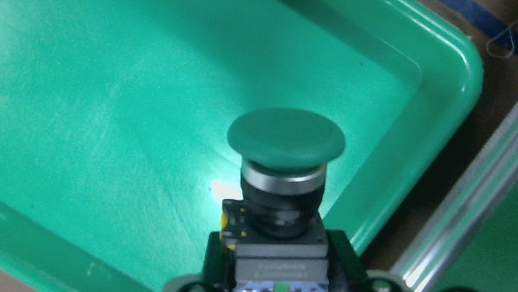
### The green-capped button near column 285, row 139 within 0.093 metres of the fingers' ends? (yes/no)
yes

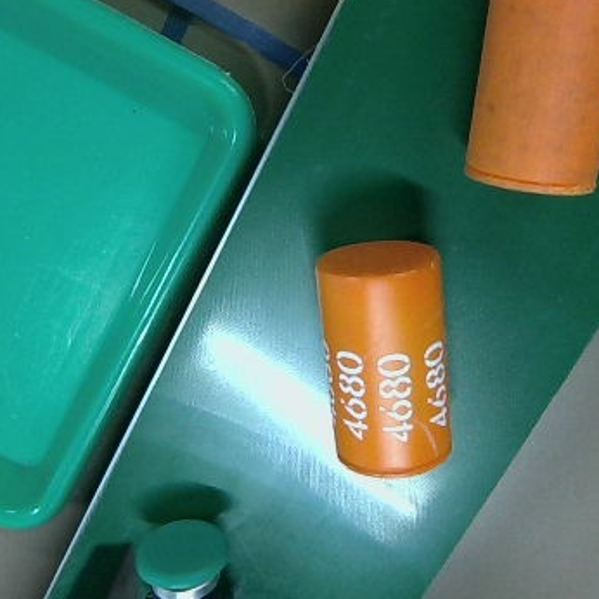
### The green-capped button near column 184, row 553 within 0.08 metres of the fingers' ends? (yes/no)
no

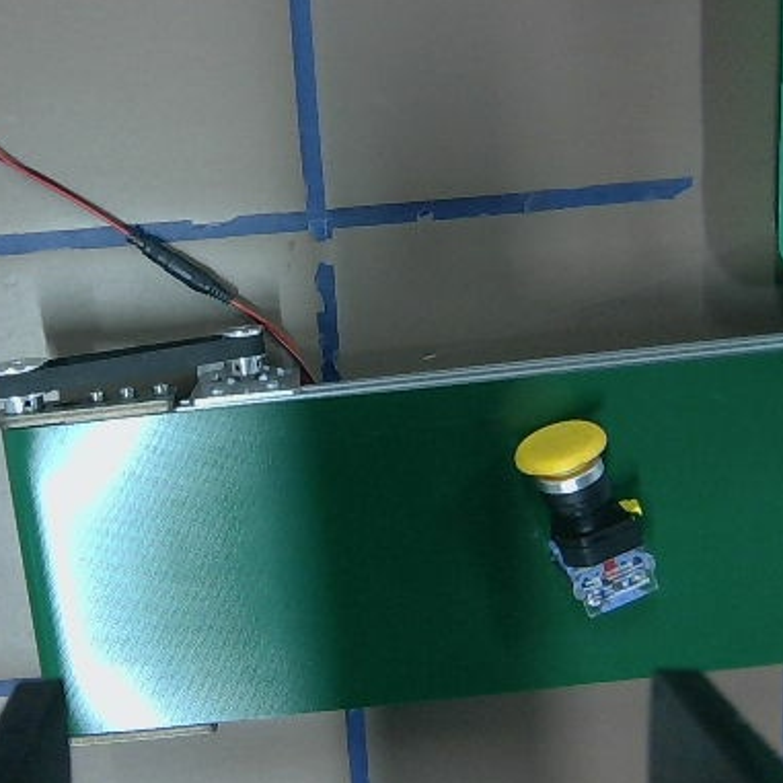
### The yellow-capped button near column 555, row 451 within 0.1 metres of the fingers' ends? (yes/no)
no

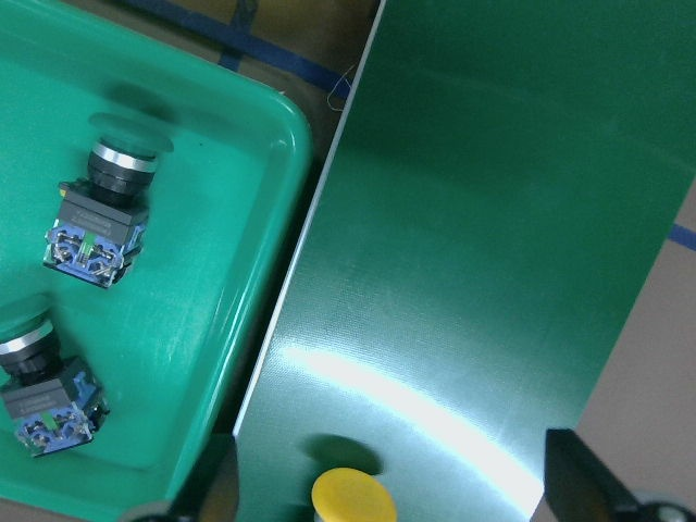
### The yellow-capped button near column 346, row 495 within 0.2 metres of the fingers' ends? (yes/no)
yes

